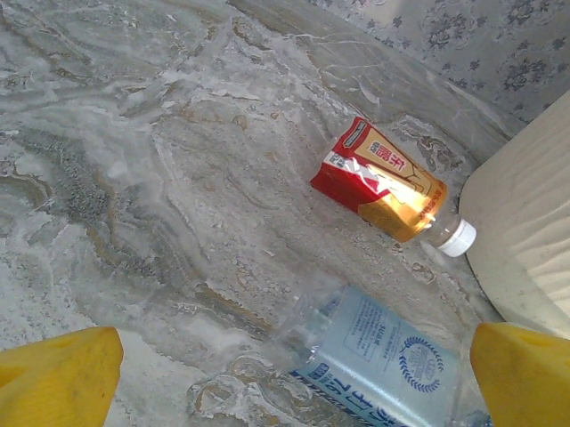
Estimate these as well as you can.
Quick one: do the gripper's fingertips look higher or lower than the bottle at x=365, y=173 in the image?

lower

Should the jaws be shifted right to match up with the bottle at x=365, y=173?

yep

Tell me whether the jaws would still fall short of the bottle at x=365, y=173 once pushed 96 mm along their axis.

yep

